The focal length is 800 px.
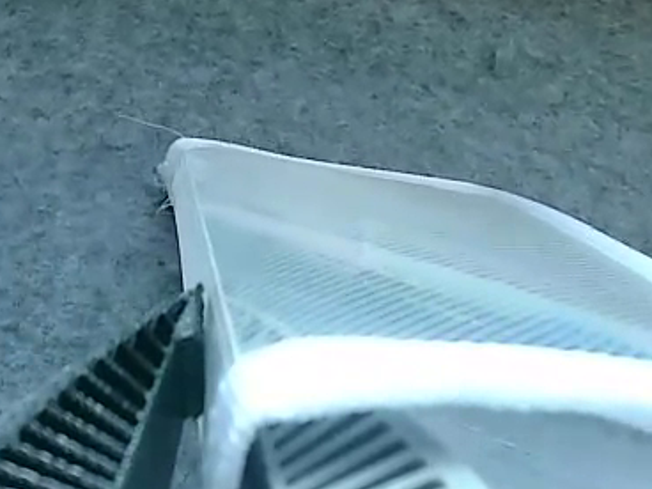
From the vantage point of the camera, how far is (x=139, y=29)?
0.347 meters

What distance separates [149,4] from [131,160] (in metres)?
0.089

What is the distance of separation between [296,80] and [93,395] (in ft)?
0.855

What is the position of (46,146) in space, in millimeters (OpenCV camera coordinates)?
(-110, -39, 305)

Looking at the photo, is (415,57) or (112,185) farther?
(415,57)

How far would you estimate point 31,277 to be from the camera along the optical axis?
0.906ft

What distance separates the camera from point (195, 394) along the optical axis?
0.409 feet

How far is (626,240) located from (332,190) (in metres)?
0.118

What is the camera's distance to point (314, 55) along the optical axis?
357mm

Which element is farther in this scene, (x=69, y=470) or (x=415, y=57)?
(x=415, y=57)

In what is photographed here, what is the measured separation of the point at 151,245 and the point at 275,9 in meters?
0.140

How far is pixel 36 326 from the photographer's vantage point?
0.268 meters

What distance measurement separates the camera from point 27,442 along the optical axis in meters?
0.094

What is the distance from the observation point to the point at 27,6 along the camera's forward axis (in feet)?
1.112

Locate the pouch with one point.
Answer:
(463, 275)

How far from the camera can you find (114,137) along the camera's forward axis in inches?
12.41

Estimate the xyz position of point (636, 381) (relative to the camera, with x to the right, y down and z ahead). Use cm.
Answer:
(4.2, 1.8, 11.6)

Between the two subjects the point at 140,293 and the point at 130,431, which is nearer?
the point at 130,431
